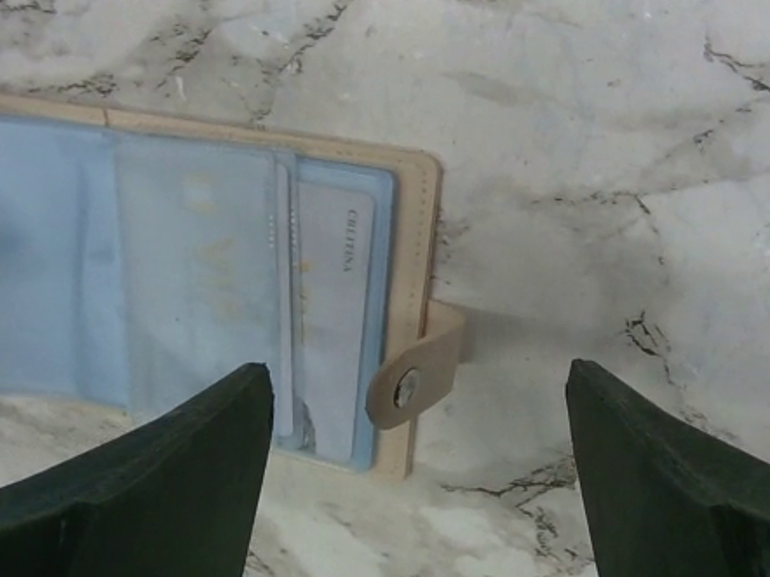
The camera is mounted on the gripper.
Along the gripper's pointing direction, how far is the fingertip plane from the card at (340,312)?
0.04m.

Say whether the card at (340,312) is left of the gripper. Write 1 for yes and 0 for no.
1

